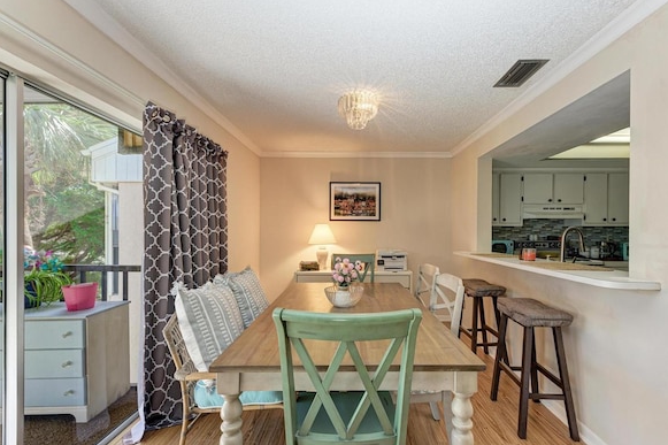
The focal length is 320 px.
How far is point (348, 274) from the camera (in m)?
2.03
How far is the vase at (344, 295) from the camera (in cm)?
205.7
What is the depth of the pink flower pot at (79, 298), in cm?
183.3
